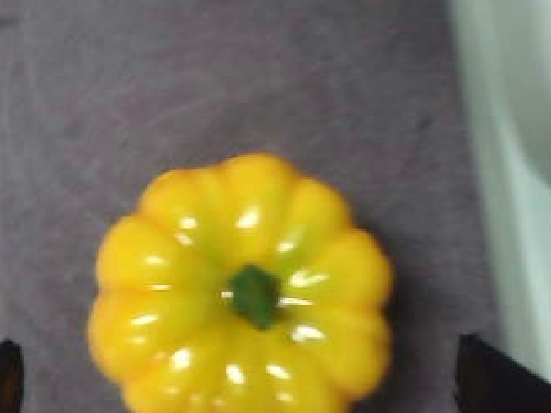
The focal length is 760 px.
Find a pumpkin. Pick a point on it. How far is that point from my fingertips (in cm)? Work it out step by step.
Where the fingertips would meet: at (245, 363), depth ≈ 12.3 cm
Pumpkin: at (243, 307), depth ≈ 17.9 cm
Forward = object depth − fingertip depth = 17.9 − 12.3 = 5.6 cm
Right of the fingertips ≈ 0.0 cm
Down from the fingertips ≈ 0.0 cm
Distance = √(forward² + right² + down²) = √(5.6² + 0.0² + 0.0²) = 5.6 cm
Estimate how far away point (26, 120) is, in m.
0.248
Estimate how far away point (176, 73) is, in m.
0.251
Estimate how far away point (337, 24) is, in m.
0.253
